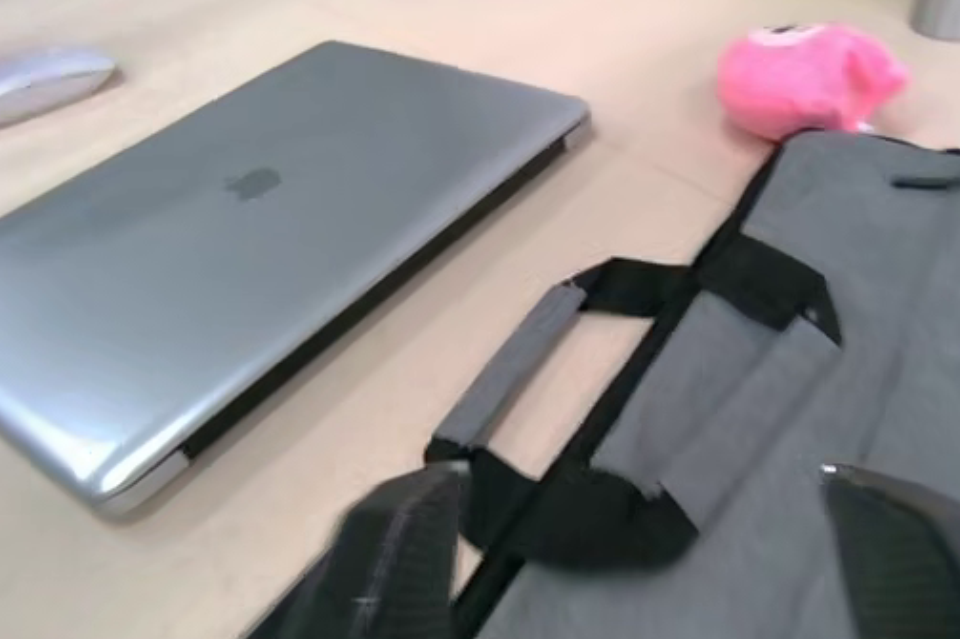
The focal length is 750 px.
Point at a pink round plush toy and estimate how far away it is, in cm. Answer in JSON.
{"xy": [810, 79], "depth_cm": 37.8}
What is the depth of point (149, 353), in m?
0.298
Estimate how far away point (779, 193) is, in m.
0.346
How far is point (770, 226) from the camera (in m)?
0.329
